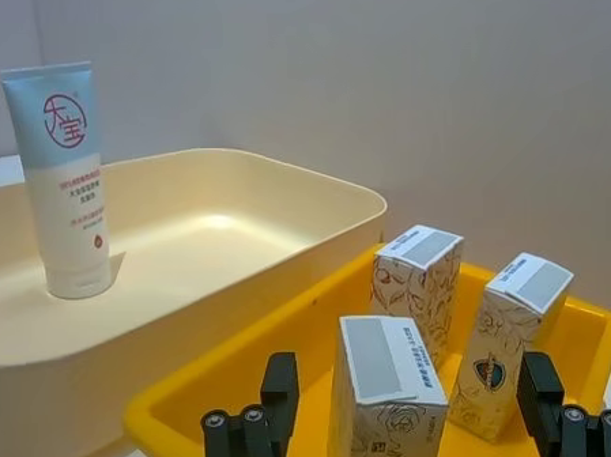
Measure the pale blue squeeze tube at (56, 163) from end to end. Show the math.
Physical size ≈ 17.5 cm
Opposite edges: (45, 67), (72, 298)
Size in pixels = √((72 − 45)² + (298 − 67)²) = 233 px
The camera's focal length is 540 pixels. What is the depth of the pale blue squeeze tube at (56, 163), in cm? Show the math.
Depth = focal length × physical size / size in pixels = 540 × 17.5 / 233 = 40.6 cm
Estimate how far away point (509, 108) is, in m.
0.40
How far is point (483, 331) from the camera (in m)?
0.30
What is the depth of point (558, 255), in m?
0.42
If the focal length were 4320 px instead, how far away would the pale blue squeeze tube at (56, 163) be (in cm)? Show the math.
Depth = focal length × physical size / size in pixels = 4320 × 17.5 / 233 = 324.5 cm
